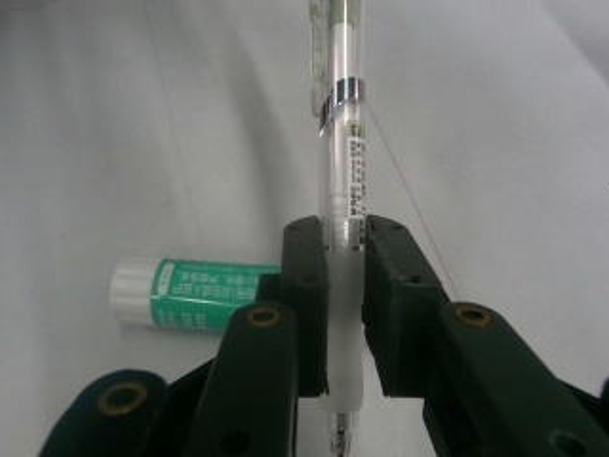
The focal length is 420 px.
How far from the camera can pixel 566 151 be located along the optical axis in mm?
187

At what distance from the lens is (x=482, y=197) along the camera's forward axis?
0.590ft

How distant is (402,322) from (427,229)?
109 millimetres

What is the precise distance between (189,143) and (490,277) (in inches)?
5.67

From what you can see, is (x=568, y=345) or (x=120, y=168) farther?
(x=120, y=168)

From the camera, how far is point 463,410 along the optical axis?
0.060 m

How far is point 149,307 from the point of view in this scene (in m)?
0.141

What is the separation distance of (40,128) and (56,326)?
9.8 cm

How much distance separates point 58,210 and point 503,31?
236 mm

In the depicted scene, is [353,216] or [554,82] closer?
[353,216]

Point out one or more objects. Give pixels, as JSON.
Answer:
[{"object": "clear plastic pen", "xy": [341, 124]}]

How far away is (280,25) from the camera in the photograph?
0.721 ft

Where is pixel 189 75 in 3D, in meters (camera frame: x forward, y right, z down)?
(0.208, -0.058, -0.077)

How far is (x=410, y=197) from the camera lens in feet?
0.592

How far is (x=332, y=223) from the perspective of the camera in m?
0.089

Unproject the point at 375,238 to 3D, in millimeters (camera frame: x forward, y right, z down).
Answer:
(89, 15, 2)

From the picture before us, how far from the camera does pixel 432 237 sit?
0.173 meters
